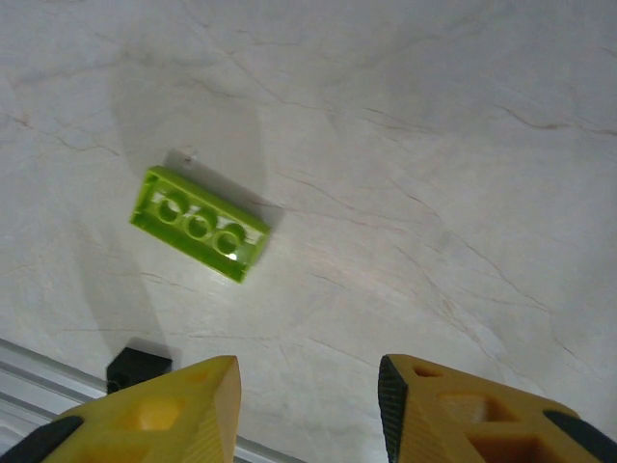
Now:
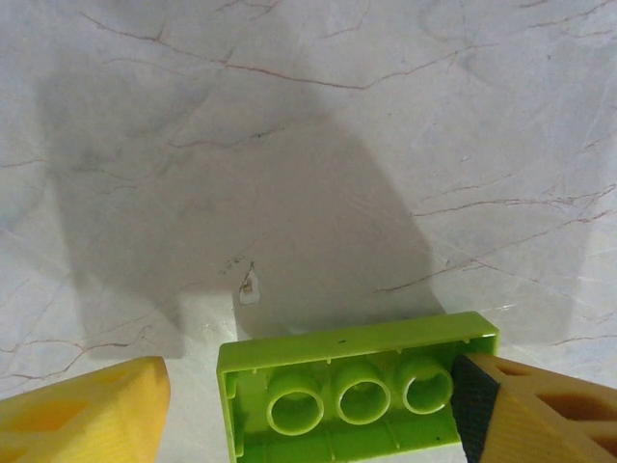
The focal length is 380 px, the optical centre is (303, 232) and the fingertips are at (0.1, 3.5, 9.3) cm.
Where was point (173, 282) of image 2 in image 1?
[156, 138]
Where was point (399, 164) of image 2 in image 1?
[281, 144]
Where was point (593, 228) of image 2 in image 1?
[356, 227]
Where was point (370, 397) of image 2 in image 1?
[200, 229]
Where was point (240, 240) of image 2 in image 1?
[195, 137]
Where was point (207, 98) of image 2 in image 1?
[213, 65]
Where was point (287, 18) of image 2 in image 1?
[263, 52]
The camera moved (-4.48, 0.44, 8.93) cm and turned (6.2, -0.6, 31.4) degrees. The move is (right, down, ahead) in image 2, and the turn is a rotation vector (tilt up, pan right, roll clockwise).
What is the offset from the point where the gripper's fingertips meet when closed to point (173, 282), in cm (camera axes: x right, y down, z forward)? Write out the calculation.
Same point in image 1: (156, 138)
Lens distortion: small, but the parallax is too slight for a reliable depth
Depth by eye ≈ 9.6 cm
Right of the camera = (x - centre x) × depth / focal length = (173 - 303) × 9.6 / 380 = -3.3 cm
Down from the camera = (y - centre y) × depth / focal length = (282 - 232) × 9.6 / 380 = 1.3 cm
From the fingertips = (right, down, depth) - fingertips = (-3.3, 1.3, 9.6) - (0.1, 3.5, 9.3) = (-3.4, -2.2, 0.3) cm
Would closing now pinch that exact spot? no
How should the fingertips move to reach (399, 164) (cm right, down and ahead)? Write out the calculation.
Same point in image 1: (281, 144)
Lens distortion: small
Without the rotation = (281, 144) rotated by (-6.2, 0.6, -31.4) degrees = (254, 207)
Parallax in x = 254 - 399 = -145 px
Pixels from centre = 254 - 303 = -49 px
Depth = (focal length × move right - pixels from centre × move ahead) / parallax = (380 × (-4.48) - (-49) × 8.93) / (-145) = (-1702.4 - (-437.57)) / (-145) = -1264.83 / (-145) = 8.7 cm
Right of the camera = (x - centre x) × depth / focal length = (399 - 303) × 8.7 / 380 = 2.2 cm
Down from the camera = (y - centre y) × depth / focal length = (164 - 232) × 8.7 / 380 = -1.6 cm
From the fingertips = (right, down, depth) - fingertips = (2.2, -1.6, 8.7) - (0.1, 3.5, 9.3) = (2.1, -5.1, -0.6) cm
Would closing now pinch that exact spot? no
